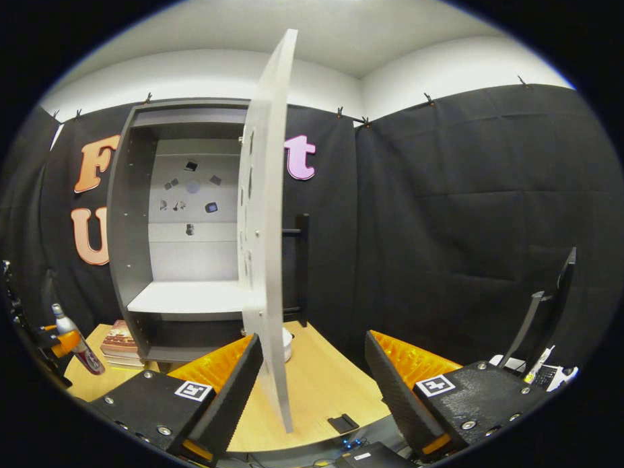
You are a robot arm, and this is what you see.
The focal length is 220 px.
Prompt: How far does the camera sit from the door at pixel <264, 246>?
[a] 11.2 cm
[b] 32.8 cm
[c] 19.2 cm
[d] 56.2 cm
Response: c

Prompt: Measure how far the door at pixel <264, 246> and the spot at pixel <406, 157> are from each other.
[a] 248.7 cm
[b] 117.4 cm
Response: b

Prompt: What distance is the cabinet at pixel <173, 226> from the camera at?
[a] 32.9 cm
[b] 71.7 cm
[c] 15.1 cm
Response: b

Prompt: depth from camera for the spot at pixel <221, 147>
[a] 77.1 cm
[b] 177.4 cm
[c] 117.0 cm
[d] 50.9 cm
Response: a

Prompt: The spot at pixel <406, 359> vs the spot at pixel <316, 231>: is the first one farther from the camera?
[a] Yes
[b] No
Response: b

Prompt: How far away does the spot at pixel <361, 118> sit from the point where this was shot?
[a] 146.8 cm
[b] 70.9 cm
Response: a

